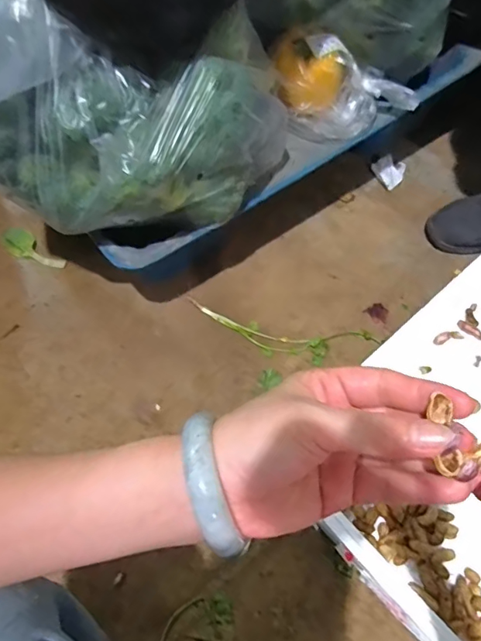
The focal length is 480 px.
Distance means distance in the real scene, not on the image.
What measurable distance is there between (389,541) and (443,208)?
1.842 feet

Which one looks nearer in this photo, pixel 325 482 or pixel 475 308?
pixel 325 482

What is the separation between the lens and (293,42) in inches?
26.38

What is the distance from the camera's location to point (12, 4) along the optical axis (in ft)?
1.62

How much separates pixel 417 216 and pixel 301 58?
339 mm

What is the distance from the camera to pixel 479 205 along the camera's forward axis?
80.8cm

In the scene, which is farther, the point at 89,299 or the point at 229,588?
the point at 89,299

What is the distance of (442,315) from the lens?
711 mm

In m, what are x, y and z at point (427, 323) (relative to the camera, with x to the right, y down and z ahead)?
(0.276, 0.004, 0.703)

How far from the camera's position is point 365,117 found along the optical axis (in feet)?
2.37

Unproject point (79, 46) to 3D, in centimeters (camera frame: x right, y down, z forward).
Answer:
(-17.2, -29.4, 51.4)

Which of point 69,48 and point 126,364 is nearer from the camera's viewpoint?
point 69,48

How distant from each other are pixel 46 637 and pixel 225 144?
19.28 inches

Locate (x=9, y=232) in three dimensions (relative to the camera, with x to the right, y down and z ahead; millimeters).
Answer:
(-400, -152, 832)

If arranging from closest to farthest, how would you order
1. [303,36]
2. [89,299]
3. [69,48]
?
[69,48] → [303,36] → [89,299]

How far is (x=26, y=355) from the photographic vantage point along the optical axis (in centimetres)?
71.8

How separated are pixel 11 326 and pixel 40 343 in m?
0.06

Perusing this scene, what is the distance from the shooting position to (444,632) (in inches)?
20.31

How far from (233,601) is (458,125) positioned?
2.962 feet

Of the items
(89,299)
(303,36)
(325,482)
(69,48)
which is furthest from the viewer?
(89,299)

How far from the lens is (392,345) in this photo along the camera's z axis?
68.1 cm

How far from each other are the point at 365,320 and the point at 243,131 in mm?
345

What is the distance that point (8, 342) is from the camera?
2.396 feet
